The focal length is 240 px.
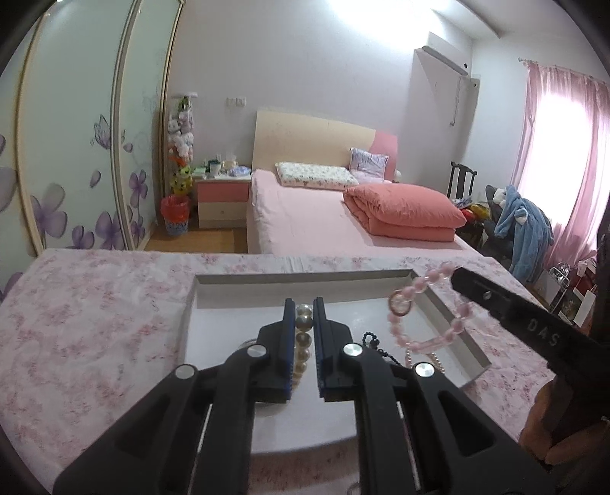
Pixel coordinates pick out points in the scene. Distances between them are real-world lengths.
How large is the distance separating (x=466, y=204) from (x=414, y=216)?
141.0cm

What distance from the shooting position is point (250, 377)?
0.068 meters

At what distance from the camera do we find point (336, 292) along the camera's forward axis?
1.048 ft

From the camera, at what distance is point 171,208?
164.9cm

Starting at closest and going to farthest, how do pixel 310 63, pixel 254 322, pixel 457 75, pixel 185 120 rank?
1. pixel 254 322
2. pixel 185 120
3. pixel 310 63
4. pixel 457 75

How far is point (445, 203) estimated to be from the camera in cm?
126.6

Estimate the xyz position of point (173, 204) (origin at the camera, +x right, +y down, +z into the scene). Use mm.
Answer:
(-1093, -368, 1724)

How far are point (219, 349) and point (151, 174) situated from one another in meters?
1.986

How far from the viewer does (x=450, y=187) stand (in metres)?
2.197

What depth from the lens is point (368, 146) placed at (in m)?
2.145

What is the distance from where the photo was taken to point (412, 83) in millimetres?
1918

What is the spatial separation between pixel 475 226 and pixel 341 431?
249.3 cm

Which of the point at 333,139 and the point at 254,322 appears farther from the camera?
the point at 333,139

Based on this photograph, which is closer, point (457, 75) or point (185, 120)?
point (185, 120)

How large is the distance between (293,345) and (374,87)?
2568 millimetres

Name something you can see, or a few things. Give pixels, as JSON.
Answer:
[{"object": "pearl bracelet", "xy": [303, 343]}]

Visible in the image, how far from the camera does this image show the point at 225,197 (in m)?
1.825

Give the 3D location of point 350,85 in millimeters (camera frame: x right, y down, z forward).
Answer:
(452, -1593, 1847)
